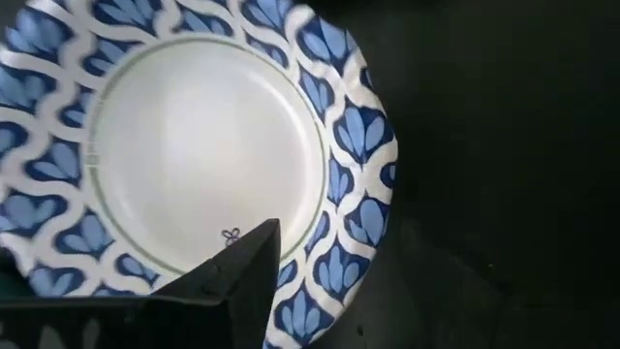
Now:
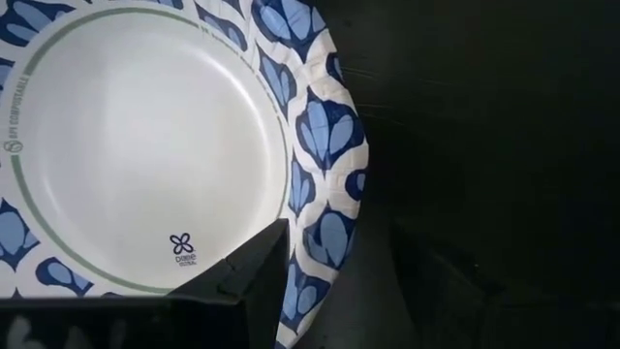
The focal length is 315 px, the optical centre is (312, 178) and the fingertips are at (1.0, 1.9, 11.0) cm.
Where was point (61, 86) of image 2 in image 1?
[130, 108]
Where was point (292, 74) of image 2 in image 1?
[330, 86]
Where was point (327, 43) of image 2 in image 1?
[360, 59]
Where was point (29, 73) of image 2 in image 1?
[104, 97]
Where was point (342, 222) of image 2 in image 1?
[378, 207]
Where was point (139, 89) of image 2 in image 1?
[194, 106]
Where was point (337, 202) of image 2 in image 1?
[374, 190]
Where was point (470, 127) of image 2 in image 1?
[488, 122]
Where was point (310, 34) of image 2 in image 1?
[345, 53]
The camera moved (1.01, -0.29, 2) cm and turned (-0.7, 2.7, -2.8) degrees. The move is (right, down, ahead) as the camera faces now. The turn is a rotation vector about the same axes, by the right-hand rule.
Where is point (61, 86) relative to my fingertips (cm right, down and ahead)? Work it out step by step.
Match in image 1: (130, 108)
Lens distortion: small
Corrected for the turn = (130, 108) rotated by (0.7, -2.7, 2.8) degrees = (113, 92)
Shift in x = 113 - 61 = 52 px
Pixels from centre = 113 - 312 = -199 px
Depth = (focal length * move right - pixels from centre * move ahead) / shift = (315 * 1.01 - (-199) * 2) / 52 = (318.15 - (-398)) / 52 = 716.15 / 52 = 13.8 cm
Right of the camera ≈ -11.2 cm
Down from the camera ≈ -4.1 cm
Offset = (right, down, depth) - fingertips = (-11.2, -4.1, 13.8) - (1.0, 1.9, 11.0) = (-12.2, -6.0, 2.8) cm
Between the fingers? no
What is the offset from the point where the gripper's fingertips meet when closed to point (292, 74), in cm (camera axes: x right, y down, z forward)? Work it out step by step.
Match in image 1: (330, 86)
Lens distortion: small
Corrected for the turn = (330, 86) rotated by (0.7, -2.7, 2.8) degrees = (320, 83)
Shift in x = 320 - 292 = 28 px
Pixels from centre = 320 - 312 = 8 px
Depth = (focal length * move right - pixels from centre * move ahead) / shift = (315 * 1.01 - 8 * 2) / 28 = (318.15 - 16) / 28 = 302.15 / 28 = 10.8 cm
Right of the camera = (x - centre x) * depth / focal length = (292 - 312) * 10.8 / 315 = -0.7 cm
Down from the camera = (y - centre y) * depth / focal length = (74 - 178) * 10.8 / 315 = -3.6 cm
Offset = (right, down, depth) - fingertips = (-0.7, -3.6, 10.8) - (1.0, 1.9, 11.0) = (-1.7, -5.5, -0.2) cm
Between the fingers? no
